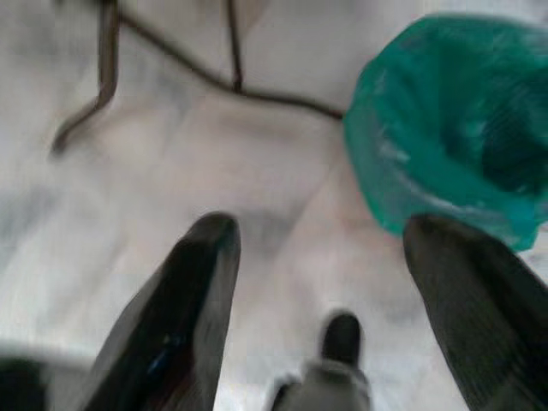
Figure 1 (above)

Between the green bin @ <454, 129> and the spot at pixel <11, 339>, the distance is 0.884 metres.
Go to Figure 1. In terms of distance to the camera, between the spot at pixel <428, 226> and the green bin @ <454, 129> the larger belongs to the green bin @ <454, 129>.
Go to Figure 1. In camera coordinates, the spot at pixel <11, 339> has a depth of 0.674 metres.
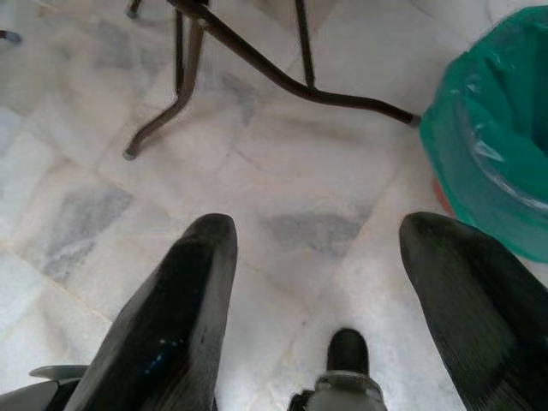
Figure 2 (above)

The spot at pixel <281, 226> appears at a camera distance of 0.686 metres.
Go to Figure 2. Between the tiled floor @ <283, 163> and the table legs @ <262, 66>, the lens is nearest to the table legs.
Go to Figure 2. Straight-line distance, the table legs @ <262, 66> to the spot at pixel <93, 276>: 0.567 metres.
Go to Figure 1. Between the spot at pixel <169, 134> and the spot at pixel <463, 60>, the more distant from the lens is the spot at pixel <169, 134>.
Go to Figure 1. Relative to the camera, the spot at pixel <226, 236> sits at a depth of 0.083 metres.
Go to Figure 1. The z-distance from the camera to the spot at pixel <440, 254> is 0.080 metres.
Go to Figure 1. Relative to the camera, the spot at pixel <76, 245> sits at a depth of 0.702 metres.
